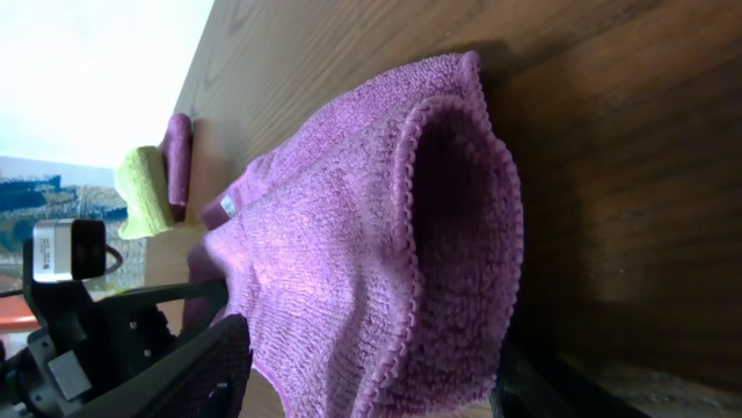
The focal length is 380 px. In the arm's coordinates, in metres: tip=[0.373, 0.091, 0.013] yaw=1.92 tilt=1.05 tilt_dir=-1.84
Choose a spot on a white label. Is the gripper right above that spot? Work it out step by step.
White label: pixel (227, 204)
Going straight down, the gripper lands at: (366, 345)
Gap right in the image ≈ -0.206 m
Gap up in the image ≈ 0.054 m
Image right, in the arm's axes = (cos(yaw), sin(yaw)) = (cos(1.92), sin(1.92)) = (-0.342, 0.940)
Image up, in the arm's axes = (-sin(yaw), cos(yaw)) = (-0.940, -0.342)
Move = gap right × image right + gap up × image up = -0.206 × (-0.342, 0.940) + 0.054 × (-0.940, -0.342) = (0.020, -0.212) m
New position = tip + move = (0.373, 0.091) + (0.020, -0.212) = (0.393, -0.121) m
Distance to move = √(0.020² + (-0.212)²) = 0.213 m
Lined up (within 0.02 m)? 0.213 ≥ 0.02, so no
